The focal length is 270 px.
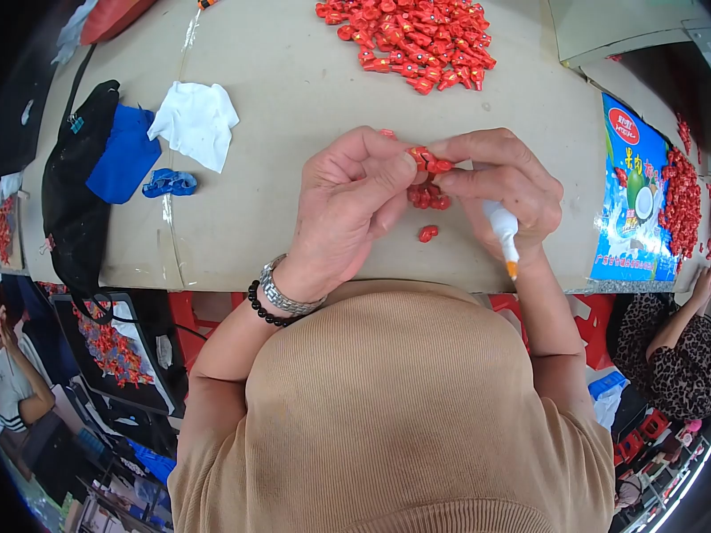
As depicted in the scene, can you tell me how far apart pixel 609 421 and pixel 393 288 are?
2.382 metres

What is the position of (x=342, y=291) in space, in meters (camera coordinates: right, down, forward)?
(-0.013, 0.024, 0.270)

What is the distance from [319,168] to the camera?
0.569ft

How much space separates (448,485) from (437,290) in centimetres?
19.1

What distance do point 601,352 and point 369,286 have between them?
103.4cm

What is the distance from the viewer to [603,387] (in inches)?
44.38

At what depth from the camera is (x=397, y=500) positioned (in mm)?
110

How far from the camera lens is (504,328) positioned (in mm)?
205

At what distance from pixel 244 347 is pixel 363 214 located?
16.0cm

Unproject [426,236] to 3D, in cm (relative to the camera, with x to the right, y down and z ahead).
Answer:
(6.9, -3.0, 26.3)

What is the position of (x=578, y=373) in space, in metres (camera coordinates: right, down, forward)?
(0.258, 0.125, 0.222)

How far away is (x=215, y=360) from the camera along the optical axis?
0.246 m

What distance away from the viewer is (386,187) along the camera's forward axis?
0.555 feet

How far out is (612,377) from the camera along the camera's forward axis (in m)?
1.203

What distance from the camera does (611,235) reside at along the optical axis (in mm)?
274

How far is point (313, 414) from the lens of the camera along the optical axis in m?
0.164
